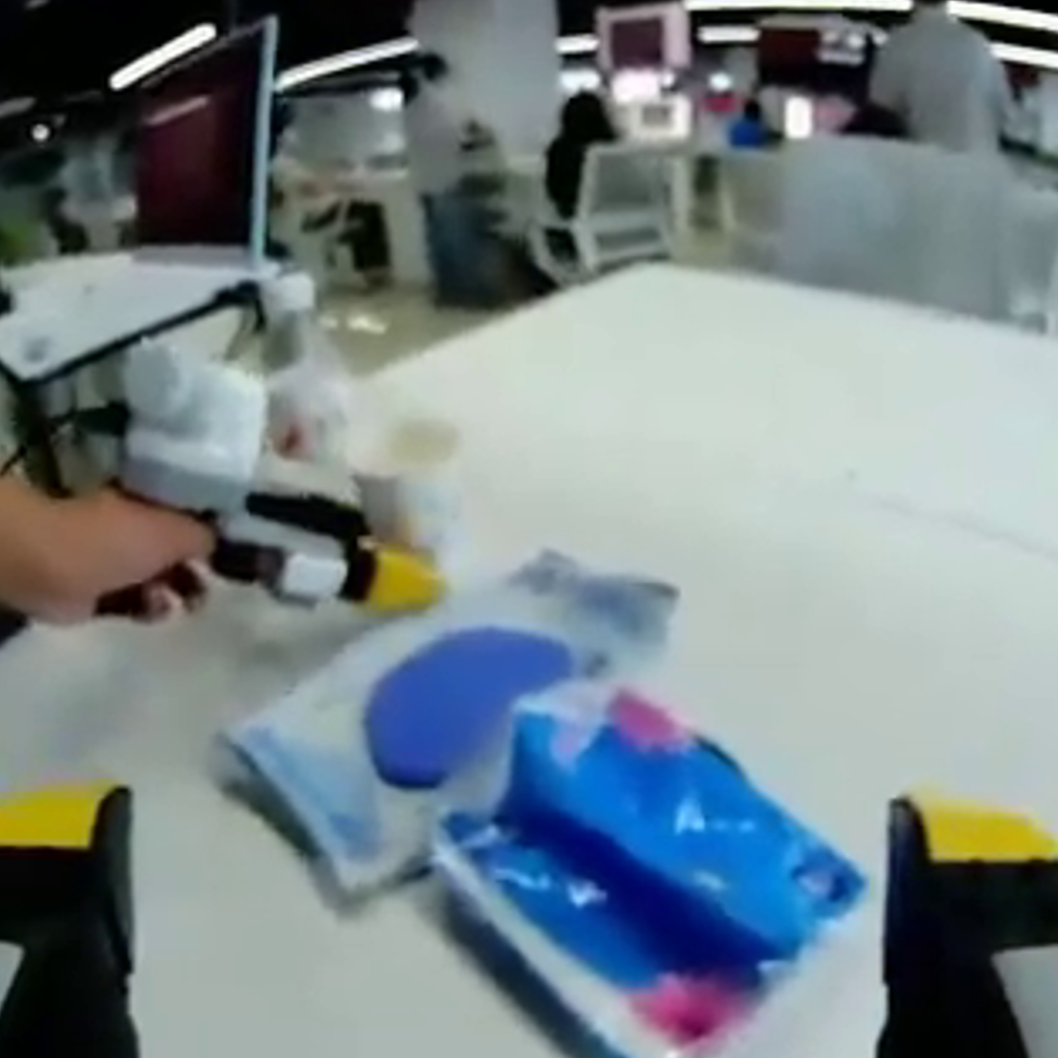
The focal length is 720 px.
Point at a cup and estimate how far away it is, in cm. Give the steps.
Pixel: (422, 523)
Edges: (358, 488), (456, 488)
Apparent size = 456 - 358 = 98 px
True size: about 5.4 cm
Distance from the camera = focal length * true size / apparent size = 720 * 5.4 / 98 = 39.7 cm
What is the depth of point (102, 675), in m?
0.364
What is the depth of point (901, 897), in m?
0.073
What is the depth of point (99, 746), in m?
0.315
